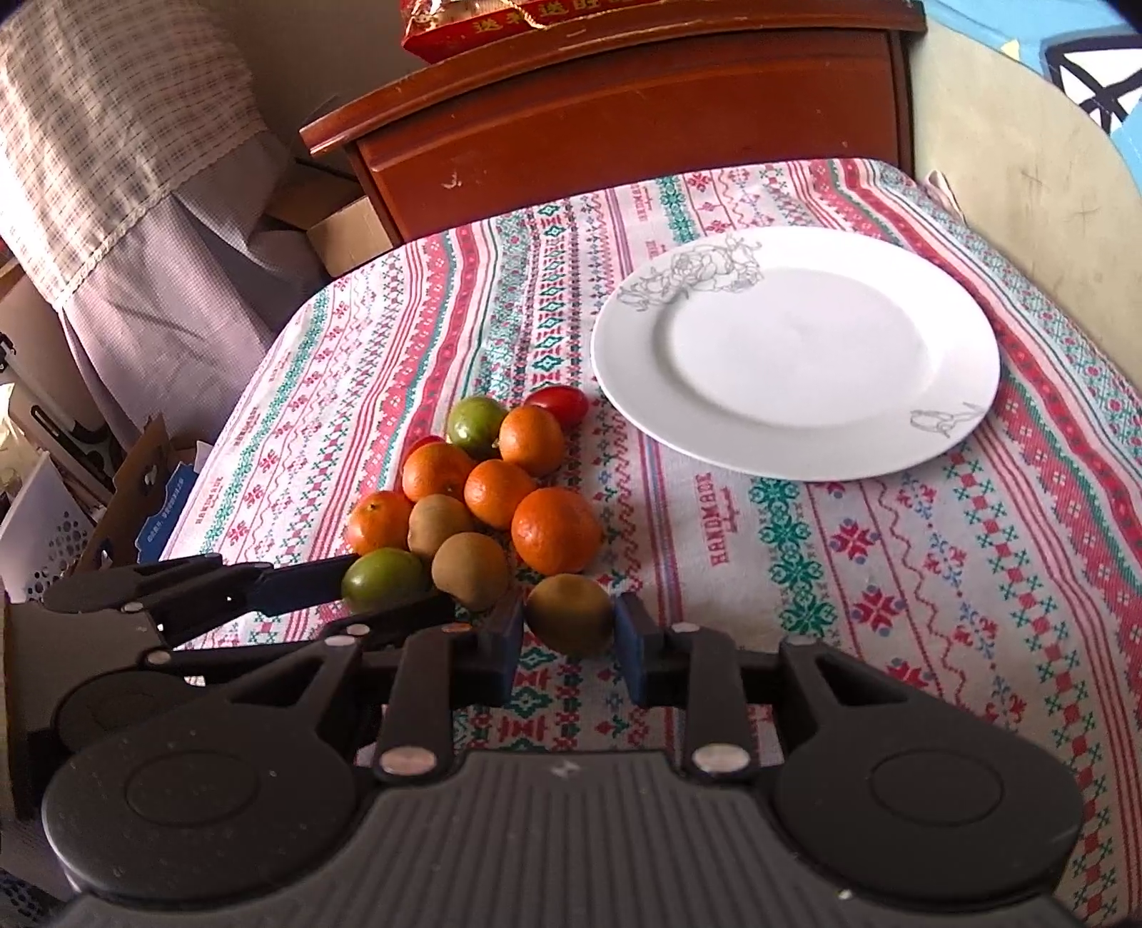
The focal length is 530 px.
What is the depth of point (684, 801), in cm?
4.9
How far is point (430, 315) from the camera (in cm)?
36.5
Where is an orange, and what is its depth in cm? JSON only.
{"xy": [557, 533], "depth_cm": 17.9}
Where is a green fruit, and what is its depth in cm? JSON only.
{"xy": [473, 420], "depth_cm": 23.6}
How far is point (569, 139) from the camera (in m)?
0.338
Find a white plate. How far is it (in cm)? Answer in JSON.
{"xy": [786, 352], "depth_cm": 23.2}
